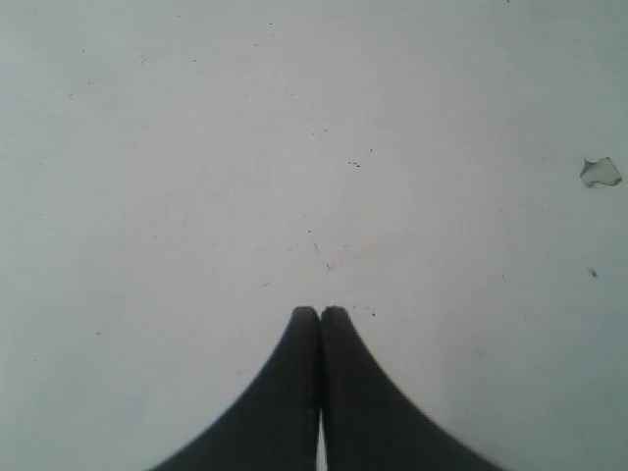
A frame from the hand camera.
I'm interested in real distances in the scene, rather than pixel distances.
The vector from the point at (x=90, y=271) to the point at (x=395, y=55) has a length of 26 cm.
In the real scene, the point at (x=158, y=406) and the point at (x=441, y=183) are separated by 20 cm, point to point.
Comparing the point at (x=441, y=183) with the point at (x=67, y=149), the object at greater depth is the point at (x=67, y=149).
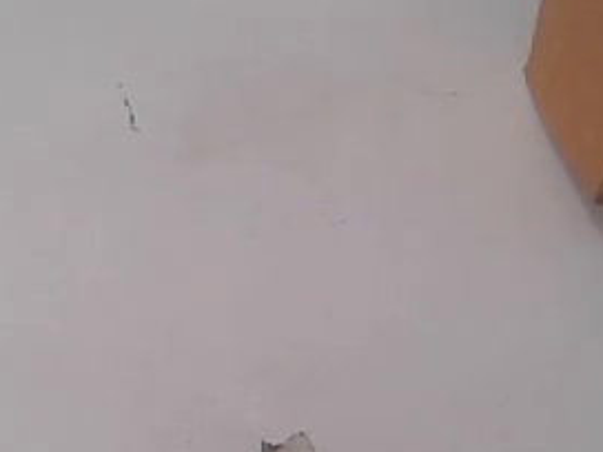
The vector from the point at (x=566, y=331) to the point at (x=528, y=322) has a length of 1 cm.
In the real scene, the point at (x=167, y=129) and the point at (x=25, y=204) are separated by 6 cm, point to point.
Comparing the point at (x=315, y=377) with the point at (x=92, y=3), the object at greater depth is the point at (x=92, y=3).
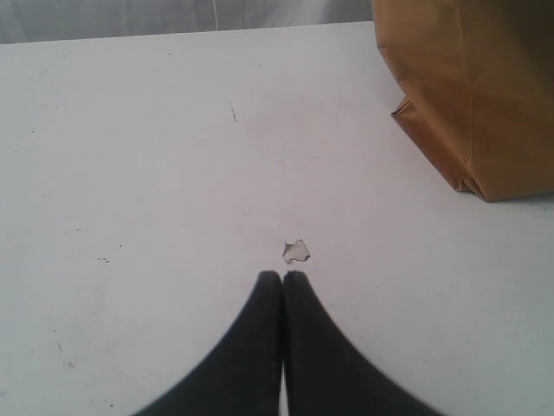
The vector from the point at (x=123, y=89) to the point at (x=450, y=201) has a length of 41 cm.
In the real scene, the point at (x=410, y=280) and the point at (x=499, y=198) are separated by 14 cm, point to point.
Comparing the point at (x=499, y=198) with the point at (x=410, y=280), the object at greater depth is the point at (x=499, y=198).
